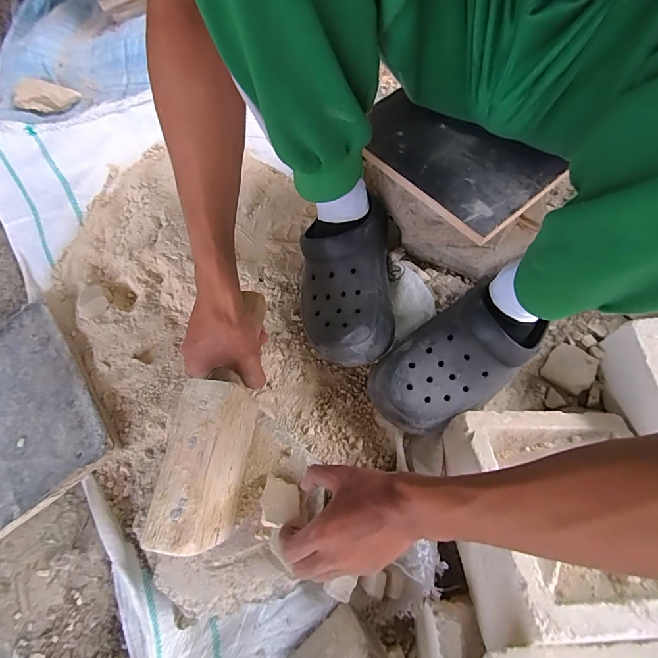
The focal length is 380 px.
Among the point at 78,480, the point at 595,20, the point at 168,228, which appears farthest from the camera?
the point at 168,228

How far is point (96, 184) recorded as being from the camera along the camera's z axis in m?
0.61

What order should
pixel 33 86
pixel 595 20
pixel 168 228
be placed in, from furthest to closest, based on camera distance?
pixel 33 86 → pixel 168 228 → pixel 595 20

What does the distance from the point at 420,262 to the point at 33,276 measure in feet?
1.86

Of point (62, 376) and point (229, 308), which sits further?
point (62, 376)

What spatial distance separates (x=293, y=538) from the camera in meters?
0.33

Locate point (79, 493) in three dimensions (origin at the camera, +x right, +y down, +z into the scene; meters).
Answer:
(-0.308, 0.203, 0.462)

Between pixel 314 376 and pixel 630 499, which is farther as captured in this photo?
pixel 314 376

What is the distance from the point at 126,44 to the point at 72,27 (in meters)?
0.16

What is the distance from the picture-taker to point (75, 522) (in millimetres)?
451

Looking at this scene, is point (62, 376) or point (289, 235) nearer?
point (62, 376)

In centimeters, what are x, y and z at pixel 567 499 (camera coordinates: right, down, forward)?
(13.0, 9.3, 20.4)

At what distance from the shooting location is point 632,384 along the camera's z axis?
1.383ft

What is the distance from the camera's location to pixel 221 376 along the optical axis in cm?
38.0

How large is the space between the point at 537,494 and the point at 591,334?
1.183ft

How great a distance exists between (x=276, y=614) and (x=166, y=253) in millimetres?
450

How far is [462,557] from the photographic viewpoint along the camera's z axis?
387mm

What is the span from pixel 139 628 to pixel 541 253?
1.704 feet

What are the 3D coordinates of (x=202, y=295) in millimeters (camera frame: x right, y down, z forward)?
(-123, -32, 365)

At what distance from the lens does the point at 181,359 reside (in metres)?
0.48

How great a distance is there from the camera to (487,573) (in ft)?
1.14

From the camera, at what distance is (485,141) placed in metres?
0.47

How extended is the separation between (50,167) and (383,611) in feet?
2.55
